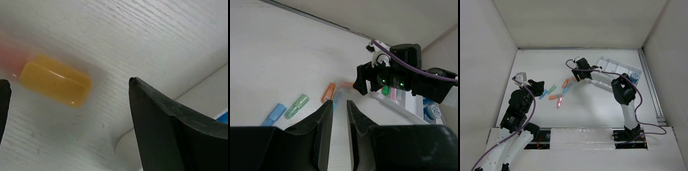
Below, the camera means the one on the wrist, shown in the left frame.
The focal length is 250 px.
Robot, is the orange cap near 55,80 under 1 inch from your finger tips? Yes
